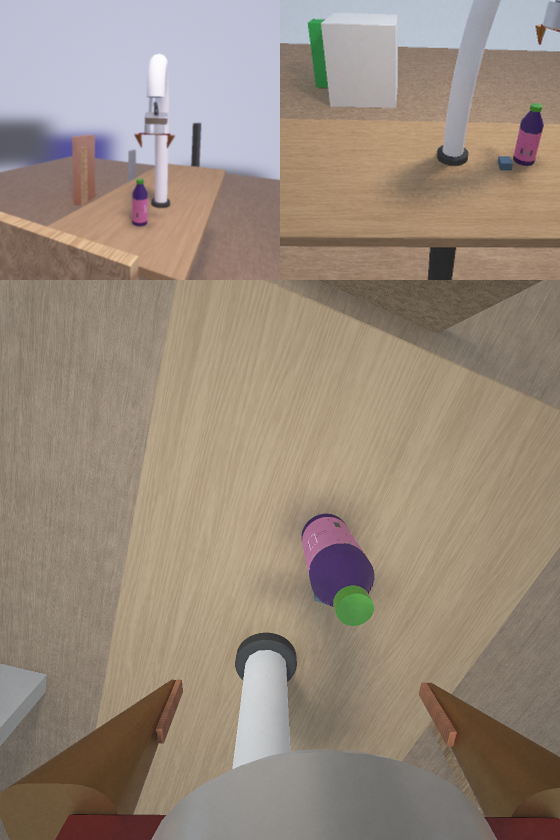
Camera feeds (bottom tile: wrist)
Which one is closer up, the bottle at <338, 568> or the spot at <293, 534>?
bottle at <338, 568>
The spot at <192, 617> — depth? Answer in millimetres. Digits only.
465
Please report the distance between the lens and the spot at <76, 531>. Answer in millimetres. Digits only.
1305
